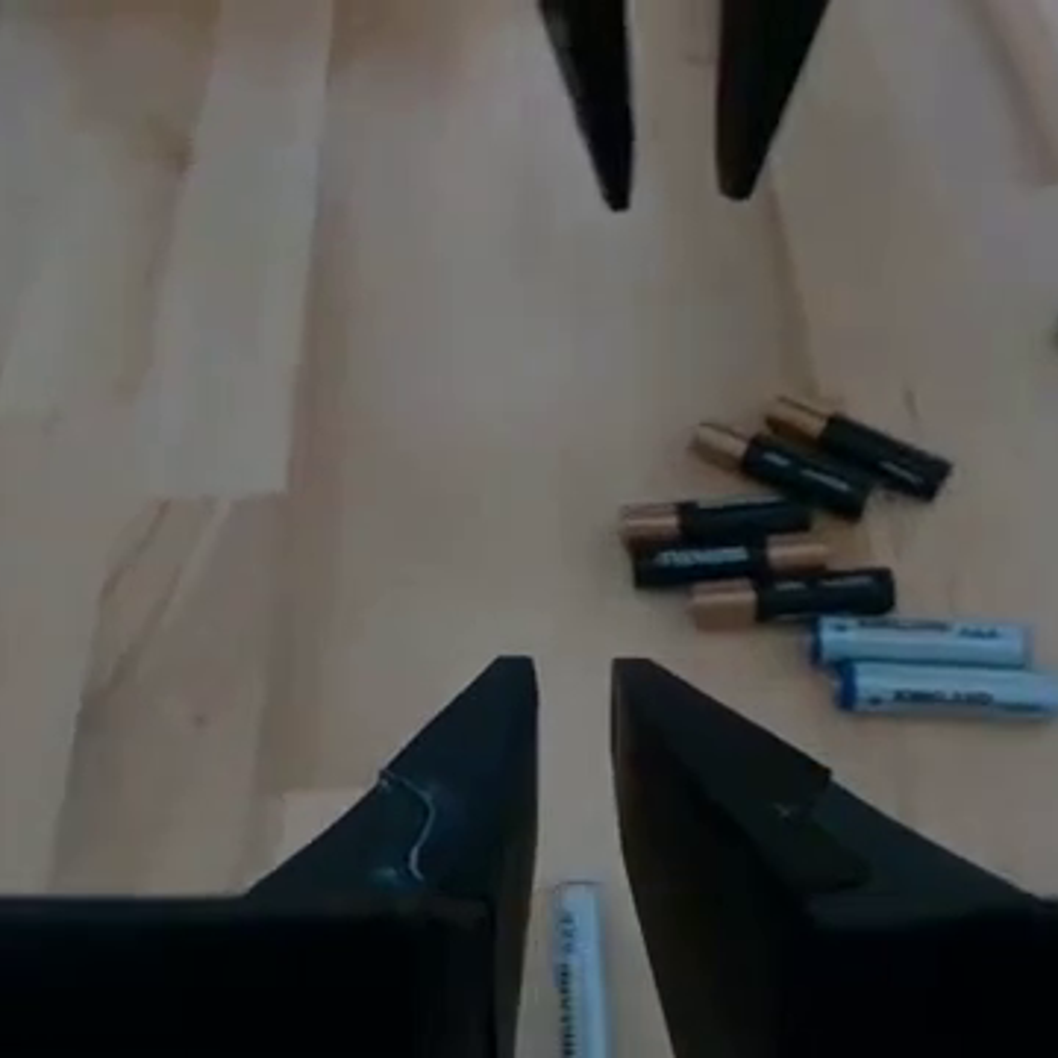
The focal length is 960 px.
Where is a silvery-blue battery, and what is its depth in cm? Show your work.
Location: (988, 645)
Opposite edges: (812, 642), (1030, 642)
Apparent size = 1030 − 812 = 218 px
Actual size ≈ 4.3 cm
Depth = focal length × actual size ÷ apparent size = 960 × 4.3 ÷ 218 = 18.9 cm
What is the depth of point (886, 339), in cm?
24.7
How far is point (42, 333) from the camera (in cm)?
29.1
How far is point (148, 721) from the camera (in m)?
0.224
